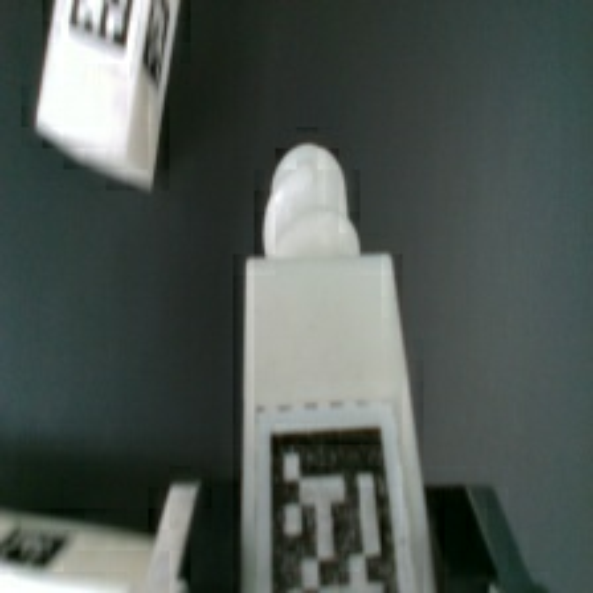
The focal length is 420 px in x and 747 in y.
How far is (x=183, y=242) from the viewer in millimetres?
170

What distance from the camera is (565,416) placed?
0.180m

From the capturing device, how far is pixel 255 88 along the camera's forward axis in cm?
17.2

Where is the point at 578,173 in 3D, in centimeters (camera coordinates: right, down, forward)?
(12.0, -2.9, 18.1)

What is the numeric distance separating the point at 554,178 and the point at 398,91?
0.071m

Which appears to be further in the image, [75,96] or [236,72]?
[236,72]

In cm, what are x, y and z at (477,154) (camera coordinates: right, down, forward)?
(7.5, -3.3, 17.8)

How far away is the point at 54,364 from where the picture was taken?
0.541 feet

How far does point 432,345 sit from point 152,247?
11.8 cm

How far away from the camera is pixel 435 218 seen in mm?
177

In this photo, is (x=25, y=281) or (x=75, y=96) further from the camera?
(x=25, y=281)

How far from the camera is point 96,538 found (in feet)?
0.533

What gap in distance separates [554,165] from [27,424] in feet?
0.737

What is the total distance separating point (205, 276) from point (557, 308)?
0.490 feet

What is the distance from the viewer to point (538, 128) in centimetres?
18.0

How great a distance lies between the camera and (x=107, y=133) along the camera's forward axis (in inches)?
5.50
